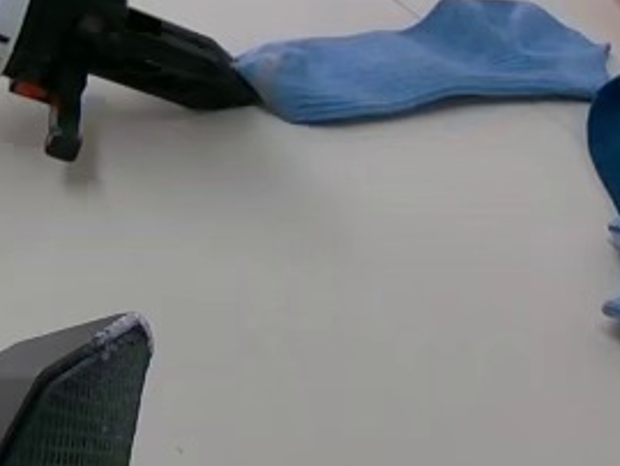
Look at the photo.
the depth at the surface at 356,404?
Estimated at 10.4 inches.
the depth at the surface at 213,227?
Estimated at 13.1 inches.
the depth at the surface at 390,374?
Estimated at 10.8 inches.
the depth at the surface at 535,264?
Estimated at 12.7 inches.
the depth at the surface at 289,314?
Estimated at 11.6 inches.
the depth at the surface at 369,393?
Estimated at 10.5 inches.
